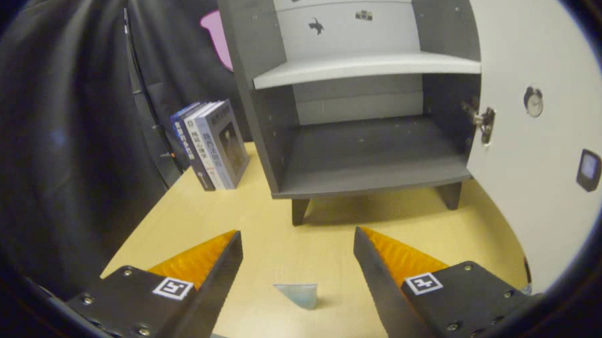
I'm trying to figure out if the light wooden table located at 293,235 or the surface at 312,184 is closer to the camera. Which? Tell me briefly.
Looks like the surface at 312,184.
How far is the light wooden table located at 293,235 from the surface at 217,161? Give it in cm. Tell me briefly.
Straight line: 29.8 cm.
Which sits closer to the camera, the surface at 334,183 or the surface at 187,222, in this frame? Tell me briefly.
Closer: the surface at 334,183
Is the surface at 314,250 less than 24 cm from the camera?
no
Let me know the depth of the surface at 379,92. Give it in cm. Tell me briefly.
It's roughly 52.4 cm from the lens.
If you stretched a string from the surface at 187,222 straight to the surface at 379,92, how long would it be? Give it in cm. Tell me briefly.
I get 65.0 cm.
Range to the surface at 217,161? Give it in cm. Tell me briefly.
Maybe 55.6 cm.
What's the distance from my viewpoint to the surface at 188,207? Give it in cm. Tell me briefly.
I'd say 58.0 cm.
